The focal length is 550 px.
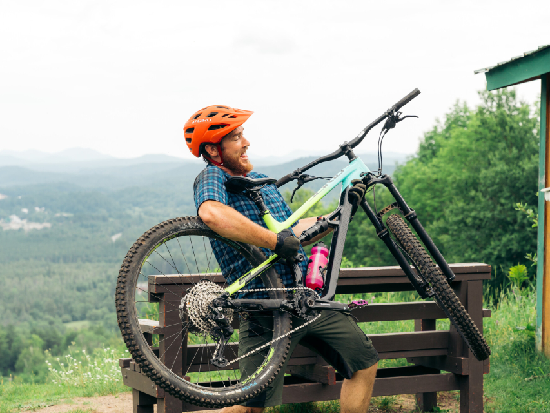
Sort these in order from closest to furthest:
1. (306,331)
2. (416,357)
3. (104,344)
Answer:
(306,331), (416,357), (104,344)

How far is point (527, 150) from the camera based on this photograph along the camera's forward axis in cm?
3072

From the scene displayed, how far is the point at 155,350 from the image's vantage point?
10.8 feet

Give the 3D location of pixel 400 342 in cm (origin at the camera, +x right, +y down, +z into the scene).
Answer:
(86, 94, 373)

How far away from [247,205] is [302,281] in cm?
47

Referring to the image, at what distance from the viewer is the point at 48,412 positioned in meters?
4.40

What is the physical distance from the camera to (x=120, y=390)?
5129 mm

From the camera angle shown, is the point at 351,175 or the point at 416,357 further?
the point at 416,357

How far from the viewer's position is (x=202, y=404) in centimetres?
245

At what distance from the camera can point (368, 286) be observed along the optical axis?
12.5 feet

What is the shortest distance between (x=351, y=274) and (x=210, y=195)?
1.39m

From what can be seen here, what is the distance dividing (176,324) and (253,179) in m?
1.06

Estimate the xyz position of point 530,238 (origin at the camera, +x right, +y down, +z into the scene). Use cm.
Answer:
(1304, 163, 2778)

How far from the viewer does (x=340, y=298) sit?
7.57 meters

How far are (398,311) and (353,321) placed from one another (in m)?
1.00

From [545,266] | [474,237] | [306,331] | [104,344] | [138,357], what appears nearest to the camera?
[138,357]

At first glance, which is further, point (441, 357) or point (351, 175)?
point (441, 357)

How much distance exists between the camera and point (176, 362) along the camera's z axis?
3.16 m

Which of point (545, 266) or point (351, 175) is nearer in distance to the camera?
point (351, 175)

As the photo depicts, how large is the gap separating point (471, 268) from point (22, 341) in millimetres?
61966

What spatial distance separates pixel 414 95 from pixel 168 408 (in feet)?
7.43

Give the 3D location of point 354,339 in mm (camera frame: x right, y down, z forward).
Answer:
(415, 697, 2851)

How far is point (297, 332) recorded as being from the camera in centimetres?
274
